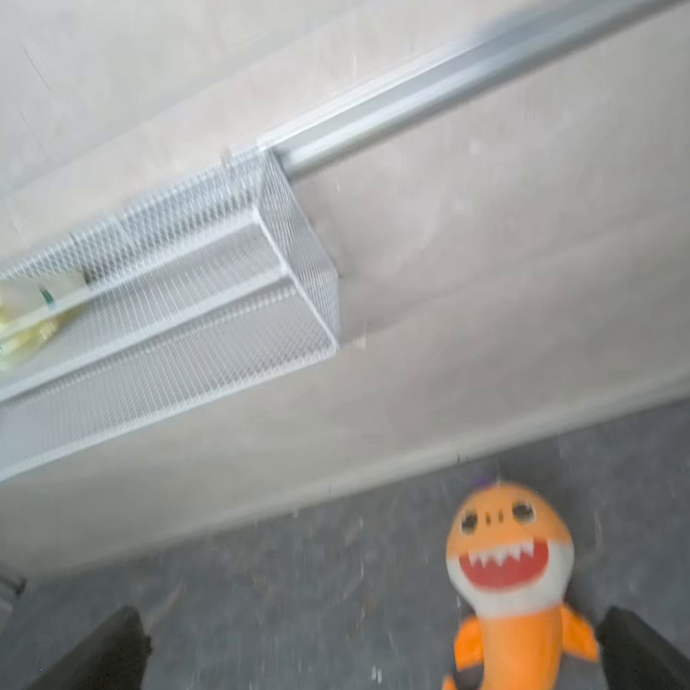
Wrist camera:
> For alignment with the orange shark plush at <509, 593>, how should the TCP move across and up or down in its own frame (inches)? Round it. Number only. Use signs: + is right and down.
4, 11
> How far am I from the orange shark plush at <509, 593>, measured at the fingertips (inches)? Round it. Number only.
14
